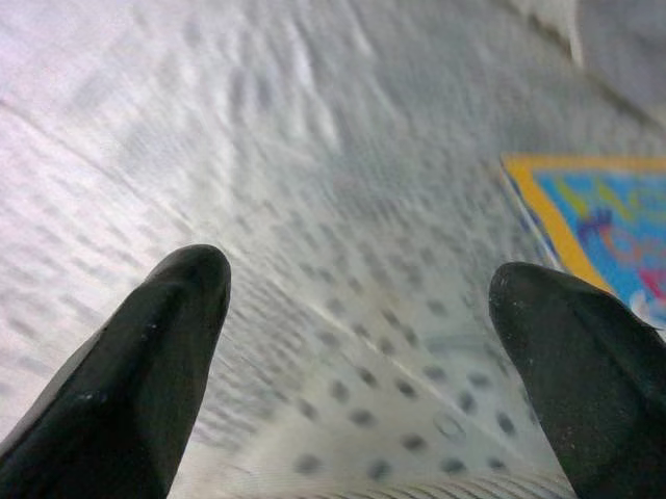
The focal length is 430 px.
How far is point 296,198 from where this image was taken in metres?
0.264

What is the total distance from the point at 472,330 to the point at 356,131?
19.2 cm

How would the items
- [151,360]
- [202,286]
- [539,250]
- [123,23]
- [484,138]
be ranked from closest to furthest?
[151,360]
[202,286]
[539,250]
[484,138]
[123,23]

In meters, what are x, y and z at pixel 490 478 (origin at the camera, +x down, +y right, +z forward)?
(0.082, 0.054, 0.150)

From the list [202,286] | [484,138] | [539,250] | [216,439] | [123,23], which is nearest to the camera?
[202,286]

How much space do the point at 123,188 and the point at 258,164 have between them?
0.088 metres

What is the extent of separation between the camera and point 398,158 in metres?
0.300

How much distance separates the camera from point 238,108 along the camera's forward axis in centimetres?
35.4

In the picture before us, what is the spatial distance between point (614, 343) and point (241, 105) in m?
0.347

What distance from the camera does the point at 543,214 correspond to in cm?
25.6

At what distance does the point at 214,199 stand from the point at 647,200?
0.276 m

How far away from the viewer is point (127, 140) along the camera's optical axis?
0.314 meters

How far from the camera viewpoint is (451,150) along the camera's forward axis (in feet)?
1.020

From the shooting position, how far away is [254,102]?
36.3 cm

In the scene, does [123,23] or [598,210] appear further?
[123,23]

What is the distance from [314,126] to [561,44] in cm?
34.7

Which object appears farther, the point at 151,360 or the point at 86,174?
the point at 86,174

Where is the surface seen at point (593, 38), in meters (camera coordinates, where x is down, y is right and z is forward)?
(-0.214, 0.256, 0.423)

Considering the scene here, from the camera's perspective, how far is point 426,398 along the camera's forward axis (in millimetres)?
171

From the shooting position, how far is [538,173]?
290mm

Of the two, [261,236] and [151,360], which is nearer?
[151,360]

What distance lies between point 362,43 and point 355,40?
11 mm

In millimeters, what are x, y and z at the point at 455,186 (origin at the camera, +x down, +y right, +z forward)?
(-42, 76, 278)
